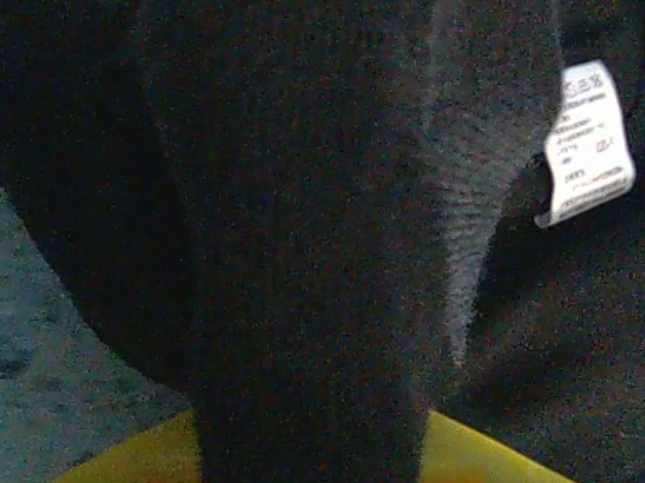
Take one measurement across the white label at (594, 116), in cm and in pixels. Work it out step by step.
Physical span ≈ 3.1 cm
Opposite edges: (584, 211), (601, 62)
Span in pixels = √((601 − 584)² + (211 − 62)²) = 150 px
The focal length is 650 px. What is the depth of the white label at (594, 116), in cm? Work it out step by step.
Depth = focal length × physical span / span in pixels = 650 × 3.1 / 150 = 13.4 cm
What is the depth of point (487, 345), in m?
0.12
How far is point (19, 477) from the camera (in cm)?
9.4
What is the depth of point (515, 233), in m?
0.12
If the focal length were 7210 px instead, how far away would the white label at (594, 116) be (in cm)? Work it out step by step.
Depth = focal length × physical span / span in pixels = 7210 × 3.1 / 150 = 149.0 cm
